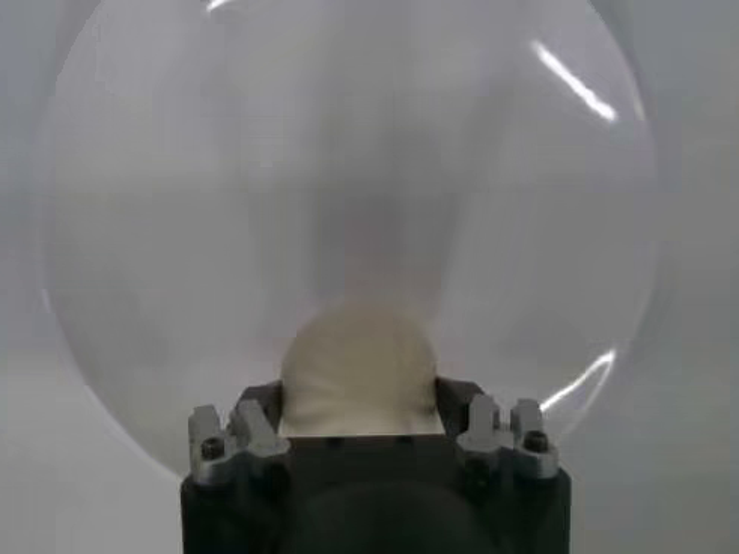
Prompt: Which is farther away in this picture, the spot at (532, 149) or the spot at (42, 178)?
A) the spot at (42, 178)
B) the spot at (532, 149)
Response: B) the spot at (532, 149)

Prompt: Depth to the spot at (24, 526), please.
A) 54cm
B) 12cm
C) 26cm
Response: C) 26cm

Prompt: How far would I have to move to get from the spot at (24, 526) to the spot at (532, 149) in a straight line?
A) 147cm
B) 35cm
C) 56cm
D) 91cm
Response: B) 35cm

